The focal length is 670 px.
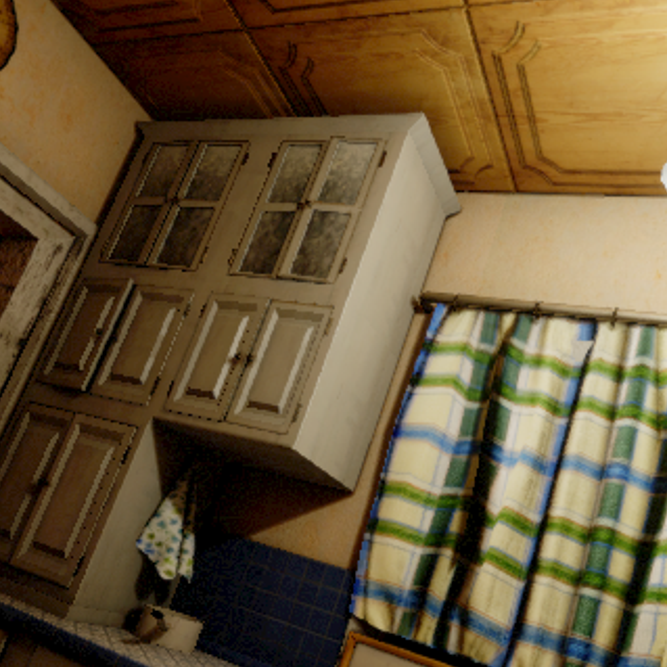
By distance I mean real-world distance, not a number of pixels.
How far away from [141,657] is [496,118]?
7.13ft

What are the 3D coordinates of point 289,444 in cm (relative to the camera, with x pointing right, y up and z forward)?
(-14, -36, 213)

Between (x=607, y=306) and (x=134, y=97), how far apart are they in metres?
2.23

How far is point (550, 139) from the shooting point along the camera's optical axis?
8.32ft

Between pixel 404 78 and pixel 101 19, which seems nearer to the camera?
pixel 404 78

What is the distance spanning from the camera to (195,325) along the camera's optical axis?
2558 mm

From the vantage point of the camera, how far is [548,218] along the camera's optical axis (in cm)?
274

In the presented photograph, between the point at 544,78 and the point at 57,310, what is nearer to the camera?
the point at 544,78

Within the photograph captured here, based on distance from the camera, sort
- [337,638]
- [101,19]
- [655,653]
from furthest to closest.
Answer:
[101,19]
[337,638]
[655,653]

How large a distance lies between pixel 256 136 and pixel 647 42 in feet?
4.87

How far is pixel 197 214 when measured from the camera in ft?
9.35

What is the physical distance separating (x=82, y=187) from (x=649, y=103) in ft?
7.28

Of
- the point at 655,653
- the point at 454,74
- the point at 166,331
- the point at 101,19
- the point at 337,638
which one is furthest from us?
the point at 101,19

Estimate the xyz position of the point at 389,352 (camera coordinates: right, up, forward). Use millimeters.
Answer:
(226, -87, 2619)

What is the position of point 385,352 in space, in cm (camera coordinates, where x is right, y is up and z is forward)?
(21, -9, 259)

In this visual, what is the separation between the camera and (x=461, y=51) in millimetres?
2363

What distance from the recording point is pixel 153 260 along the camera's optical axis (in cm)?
281

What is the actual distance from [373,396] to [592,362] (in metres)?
0.80

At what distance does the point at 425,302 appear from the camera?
268 cm

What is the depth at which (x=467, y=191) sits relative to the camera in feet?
9.75

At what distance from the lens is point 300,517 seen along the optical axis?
8.36 ft

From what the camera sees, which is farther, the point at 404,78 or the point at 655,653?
the point at 404,78

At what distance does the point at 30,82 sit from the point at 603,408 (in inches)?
96.2
